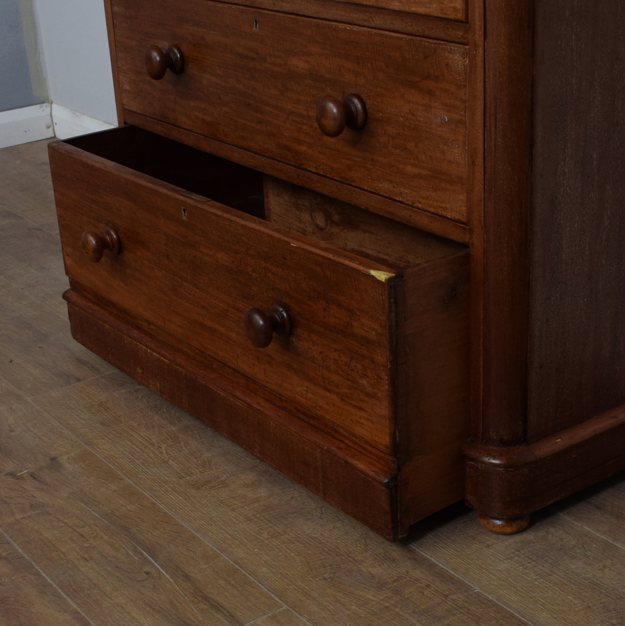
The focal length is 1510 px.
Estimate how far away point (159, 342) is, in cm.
301.9
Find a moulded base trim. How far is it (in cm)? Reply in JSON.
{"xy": [243, 417], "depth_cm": 280.6}
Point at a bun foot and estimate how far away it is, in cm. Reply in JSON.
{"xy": [505, 524], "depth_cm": 259.5}
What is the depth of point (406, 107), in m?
2.452
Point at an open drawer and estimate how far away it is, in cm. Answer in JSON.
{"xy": [274, 289], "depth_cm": 260.3}
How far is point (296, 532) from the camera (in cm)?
264.8
